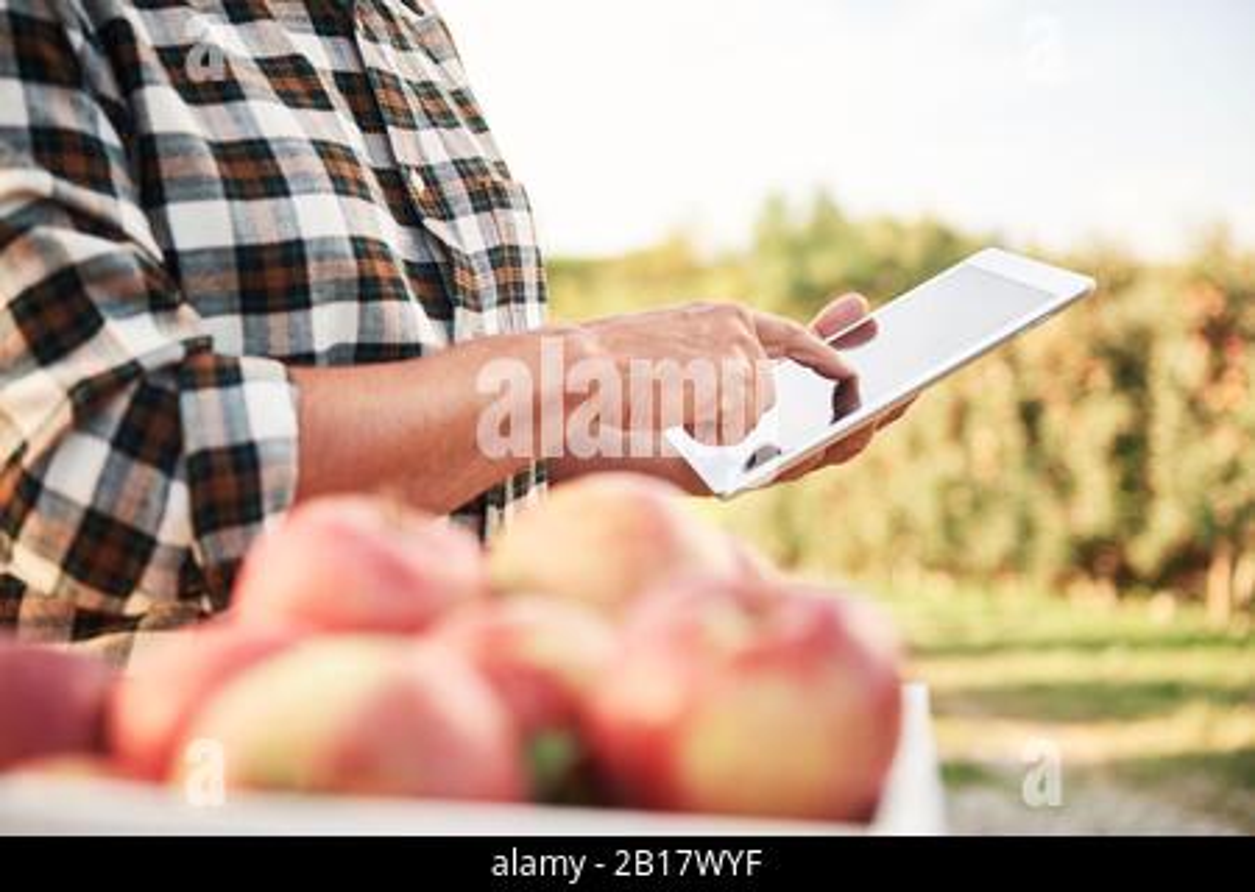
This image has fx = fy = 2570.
The apple located at (363, 723) and the tablet located at (891, 366) differ in depth, and the closer of them is the apple.
The longest measurement of the apple located at (363, 723) is around 9 centimeters.
Tip to tip, the tablet located at (891, 366) measures about 21 centimeters.
